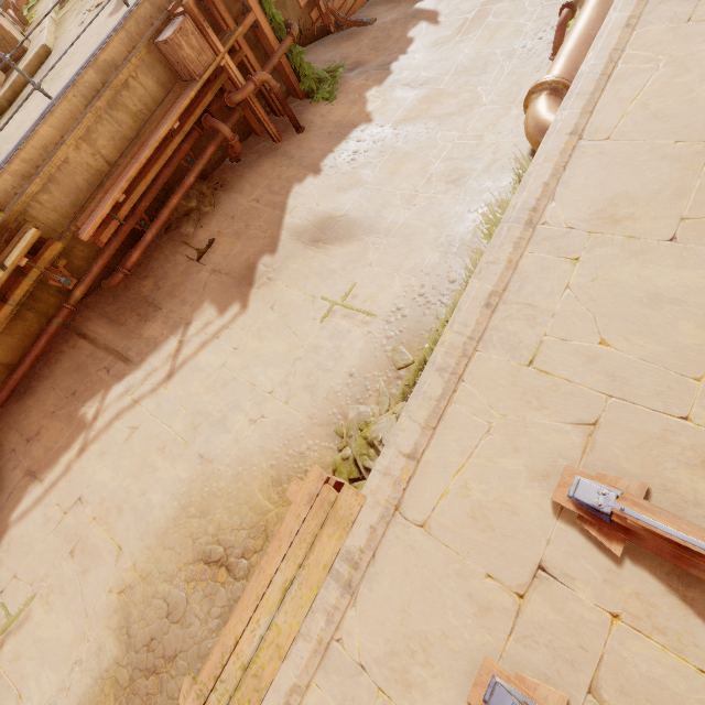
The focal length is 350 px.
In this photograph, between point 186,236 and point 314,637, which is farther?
point 186,236

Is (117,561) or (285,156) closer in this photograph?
(117,561)

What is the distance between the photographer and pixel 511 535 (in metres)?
2.61

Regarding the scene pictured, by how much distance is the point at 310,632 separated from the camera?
288 cm

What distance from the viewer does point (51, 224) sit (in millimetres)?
5801

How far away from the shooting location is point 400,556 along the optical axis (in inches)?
113

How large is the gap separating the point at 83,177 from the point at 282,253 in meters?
3.49

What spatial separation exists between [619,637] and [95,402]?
268 inches

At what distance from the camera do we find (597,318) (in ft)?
9.65

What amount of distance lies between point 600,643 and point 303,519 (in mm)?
2348

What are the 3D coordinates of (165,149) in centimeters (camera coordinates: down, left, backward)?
(-370, 340, -641)

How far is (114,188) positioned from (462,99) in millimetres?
6693

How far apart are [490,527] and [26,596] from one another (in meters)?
5.70

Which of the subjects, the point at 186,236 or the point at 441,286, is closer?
the point at 441,286

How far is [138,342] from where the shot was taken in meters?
6.20

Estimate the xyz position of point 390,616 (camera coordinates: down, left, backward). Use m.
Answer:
(2.04, -0.29, -2.73)

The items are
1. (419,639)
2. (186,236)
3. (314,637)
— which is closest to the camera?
(419,639)

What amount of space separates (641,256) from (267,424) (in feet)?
14.3

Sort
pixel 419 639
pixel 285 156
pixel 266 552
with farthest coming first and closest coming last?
pixel 285 156 > pixel 266 552 > pixel 419 639

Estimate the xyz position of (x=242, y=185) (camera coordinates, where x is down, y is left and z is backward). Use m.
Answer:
(-3.49, 2.29, -7.37)

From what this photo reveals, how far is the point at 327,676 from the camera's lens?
275 cm

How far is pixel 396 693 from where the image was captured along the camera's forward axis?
99.7 inches

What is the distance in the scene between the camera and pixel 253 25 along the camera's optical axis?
7047mm
